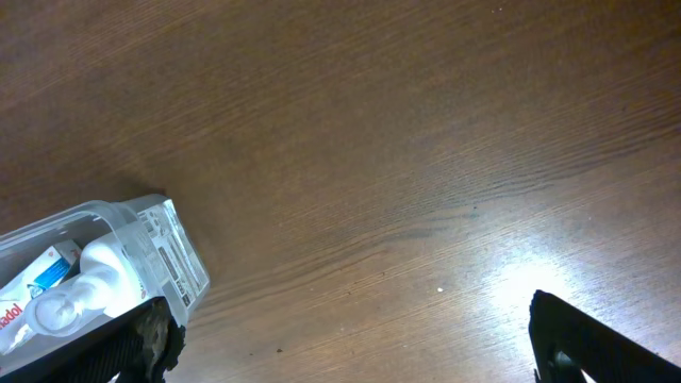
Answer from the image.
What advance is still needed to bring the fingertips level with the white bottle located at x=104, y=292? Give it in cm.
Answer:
11.9 cm.
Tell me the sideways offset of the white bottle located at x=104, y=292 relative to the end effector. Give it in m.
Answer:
0.167 m to the left.
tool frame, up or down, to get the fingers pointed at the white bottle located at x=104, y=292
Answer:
Down.
